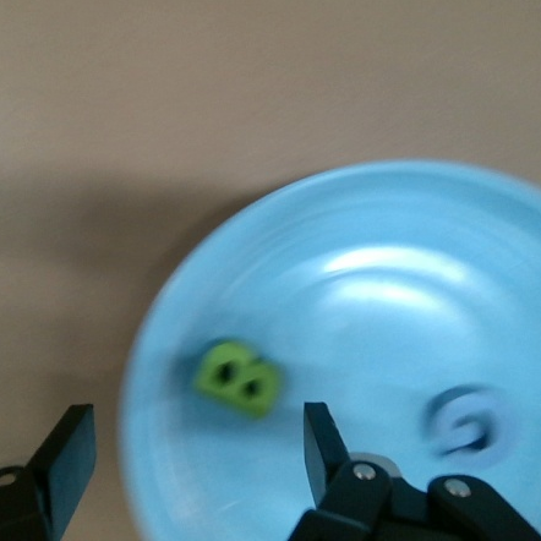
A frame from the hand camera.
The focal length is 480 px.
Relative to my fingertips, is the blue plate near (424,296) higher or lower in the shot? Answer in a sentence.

The blue plate near (424,296) is higher in the shot.

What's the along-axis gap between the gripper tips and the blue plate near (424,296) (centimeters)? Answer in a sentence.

Along the gripper's pointing direction, the blue plate near (424,296) lies ahead of the fingertips by 2.6 centimeters.

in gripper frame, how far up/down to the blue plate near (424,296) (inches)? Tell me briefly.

The gripper should go 1.5 inches up.

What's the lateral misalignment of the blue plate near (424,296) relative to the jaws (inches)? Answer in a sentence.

The lateral offset of the blue plate near (424,296) from the gripper fingertips is 3.4 inches to the right.

